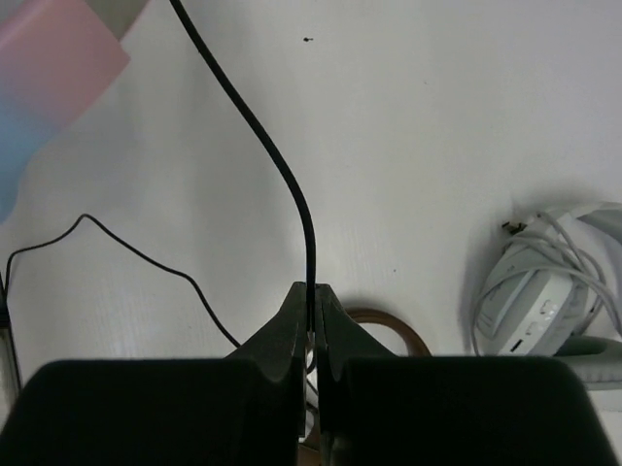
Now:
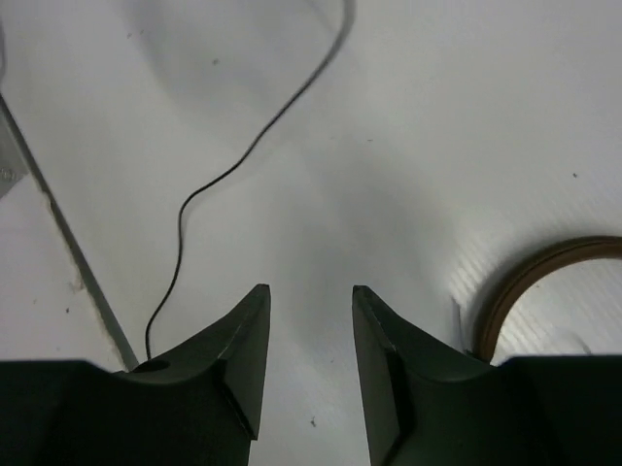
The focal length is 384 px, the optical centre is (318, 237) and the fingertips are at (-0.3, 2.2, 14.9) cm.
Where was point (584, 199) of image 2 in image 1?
[393, 287]
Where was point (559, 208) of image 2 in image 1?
[378, 286]
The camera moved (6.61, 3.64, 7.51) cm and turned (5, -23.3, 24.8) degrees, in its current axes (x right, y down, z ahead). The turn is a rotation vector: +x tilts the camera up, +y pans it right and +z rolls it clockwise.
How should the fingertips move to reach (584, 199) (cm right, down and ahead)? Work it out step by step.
Match in image 1: (393, 287)
Lens distortion: small
Corrected for the turn = (393, 287) rotated by (-5, 23.3, -24.8) degrees = (604, 252)
Disparity in y = 252 - 199 = 53 px
Pixels from centre = 252 - 237 = 15 px
Depth = (focal length * move down - pixels from centre * move ahead) / disparity = (384 * 3.64 - 15 * 7.51) / 53 = (1397.76 - 112.65) / 53 = 1285.11 / 53 = 24.2 cm
Right of the camera ≈ 17.0 cm
Down from the camera ≈ -2.5 cm
Offset = (right, down, depth) - fingertips = (17.0, -2.5, 24.2) - (-0.3, 2.2, 14.9) = (17.3, -4.7, 9.3) cm
Between the fingers? no
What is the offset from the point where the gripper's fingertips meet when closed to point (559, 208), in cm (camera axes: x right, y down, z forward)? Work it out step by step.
Match in image 1: (378, 286)
Lens distortion: small
Corrected for the turn = (378, 286) rotated by (-5, 23.3, -24.8) degrees = (584, 258)
Disparity in y = 258 - 208 = 50 px
Pixels from centre = 258 - 237 = 21 px
Depth = (focal length * move down - pixels from centre * move ahead) / disparity = (384 * 3.64 - 21 * 7.51) / 50 = (1397.76 - 157.71) / 50 = 1240.05 / 50 = 24.8 cm
Right of the camera ≈ 15.8 cm
Down from the camera ≈ -1.9 cm
Offset = (right, down, depth) - fingertips = (15.8, -1.9, 24.8) - (-0.3, 2.2, 14.9) = (16.1, -4.1, 9.9) cm
Between the fingers? no
